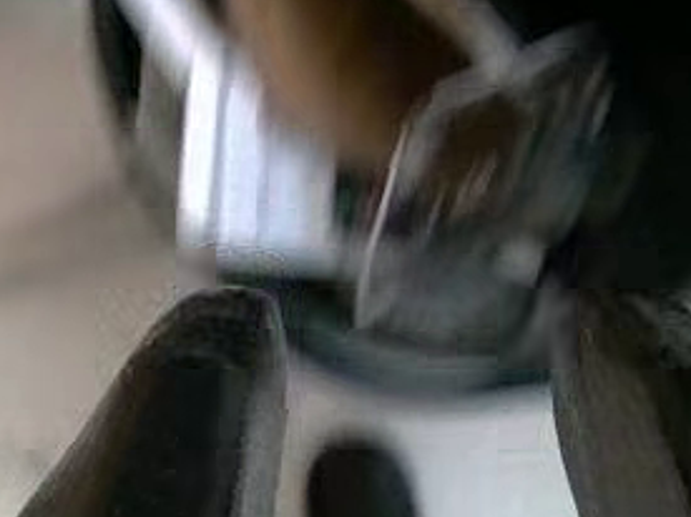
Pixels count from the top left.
How far does the camera sit from the spot at <237, 129>?
=> 37.6 cm.
How far does the camera sit from the spot at <503, 209>?
=> 49.2 cm.
How far does the camera sit from the spot at <458, 151>?
=> 44.4 cm.
How far does the camera sit from the spot at <611, 380>?
=> 8.3 cm.
